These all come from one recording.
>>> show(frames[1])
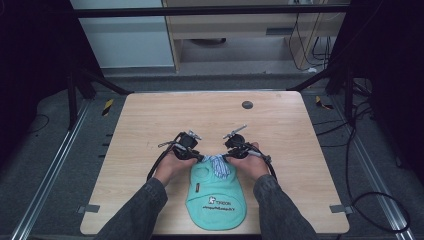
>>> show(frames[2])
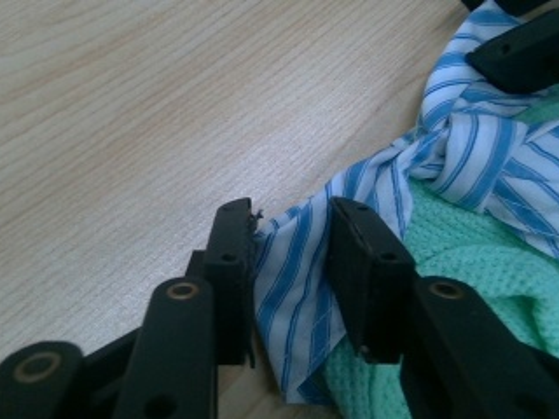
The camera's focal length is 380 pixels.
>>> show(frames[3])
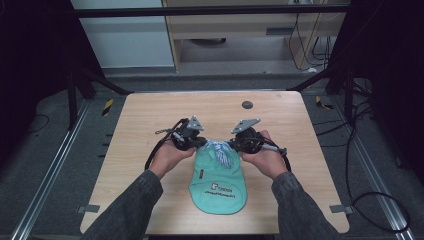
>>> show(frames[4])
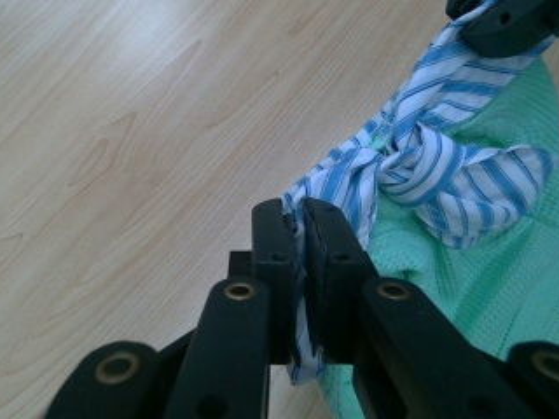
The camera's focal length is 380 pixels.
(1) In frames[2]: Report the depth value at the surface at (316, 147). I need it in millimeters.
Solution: Its depth is about 122 mm.
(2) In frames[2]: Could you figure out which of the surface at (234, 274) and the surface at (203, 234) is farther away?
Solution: That would be the surface at (203, 234).
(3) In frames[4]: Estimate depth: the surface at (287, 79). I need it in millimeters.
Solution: Approximately 241 mm.
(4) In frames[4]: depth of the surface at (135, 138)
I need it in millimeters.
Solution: 225 mm, roughly.
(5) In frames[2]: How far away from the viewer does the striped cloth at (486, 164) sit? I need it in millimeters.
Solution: Looks like 101 mm.
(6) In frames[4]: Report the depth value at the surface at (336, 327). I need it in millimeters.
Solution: Maybe 77 mm.
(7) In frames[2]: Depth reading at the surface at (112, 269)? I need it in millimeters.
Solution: The camera is 103 mm from the surface at (112, 269).
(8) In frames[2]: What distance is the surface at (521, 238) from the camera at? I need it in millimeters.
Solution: It's 104 mm away.
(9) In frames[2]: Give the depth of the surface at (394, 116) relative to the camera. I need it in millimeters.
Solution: Roughly 129 mm.
